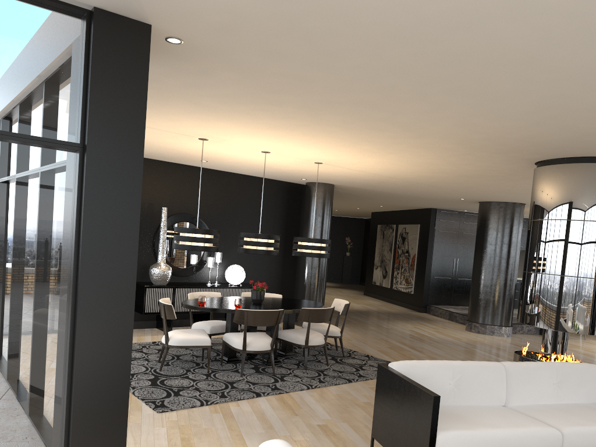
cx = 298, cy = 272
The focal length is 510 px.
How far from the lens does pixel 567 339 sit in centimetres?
568

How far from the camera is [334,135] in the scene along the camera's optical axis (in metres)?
5.29

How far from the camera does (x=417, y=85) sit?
3.46m

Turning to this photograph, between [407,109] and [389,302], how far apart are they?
1148 cm

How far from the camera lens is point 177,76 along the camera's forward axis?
369 centimetres

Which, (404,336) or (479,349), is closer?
(479,349)

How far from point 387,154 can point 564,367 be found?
311cm

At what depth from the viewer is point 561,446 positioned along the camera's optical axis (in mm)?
3464

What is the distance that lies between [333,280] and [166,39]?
18.5 meters

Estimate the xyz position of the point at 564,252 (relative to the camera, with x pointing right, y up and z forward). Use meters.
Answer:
(2.82, 0.21, 5.44)

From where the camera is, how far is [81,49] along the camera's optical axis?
106 inches

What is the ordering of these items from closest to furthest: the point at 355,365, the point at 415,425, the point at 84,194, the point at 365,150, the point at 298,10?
the point at 298,10, the point at 84,194, the point at 415,425, the point at 365,150, the point at 355,365

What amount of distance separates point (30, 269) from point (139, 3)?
1.45 meters

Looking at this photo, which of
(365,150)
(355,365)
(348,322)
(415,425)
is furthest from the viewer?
(348,322)

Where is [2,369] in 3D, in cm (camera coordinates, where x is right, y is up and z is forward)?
(-151, -49, 263)

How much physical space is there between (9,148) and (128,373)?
133 cm

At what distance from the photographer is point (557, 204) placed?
551cm

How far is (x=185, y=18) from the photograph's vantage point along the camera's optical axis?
267 cm

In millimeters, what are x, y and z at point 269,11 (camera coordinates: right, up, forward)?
(-138, 1273, 2508)

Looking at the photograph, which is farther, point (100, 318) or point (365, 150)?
point (365, 150)

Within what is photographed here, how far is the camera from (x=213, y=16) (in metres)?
2.61

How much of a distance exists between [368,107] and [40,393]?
3.07 metres

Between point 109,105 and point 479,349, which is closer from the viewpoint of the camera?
point 109,105
